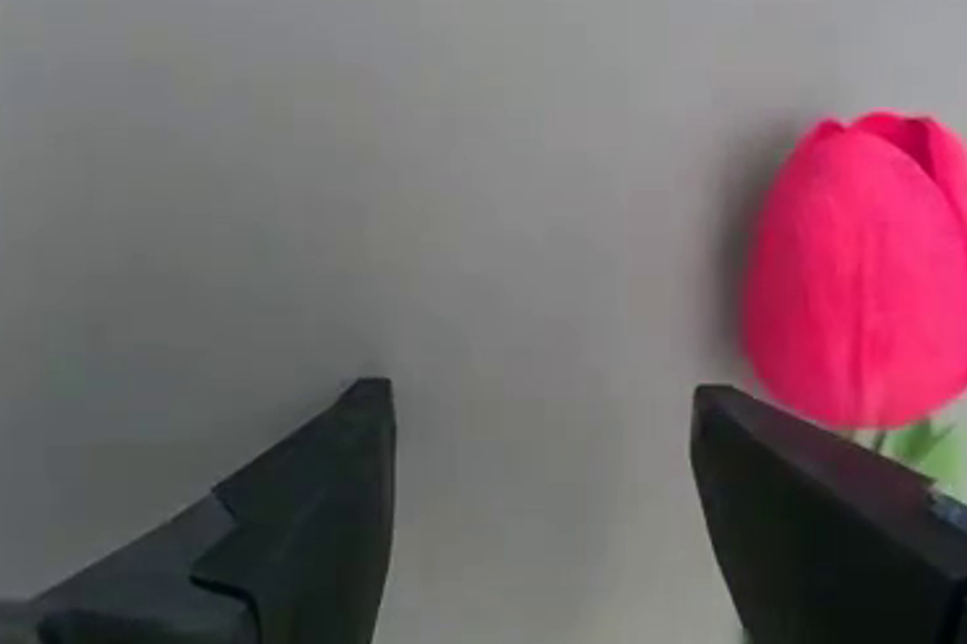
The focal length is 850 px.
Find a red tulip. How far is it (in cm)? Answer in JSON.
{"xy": [869, 314], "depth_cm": 10.5}
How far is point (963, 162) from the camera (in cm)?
10.7
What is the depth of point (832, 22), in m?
0.131
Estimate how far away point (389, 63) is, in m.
0.095
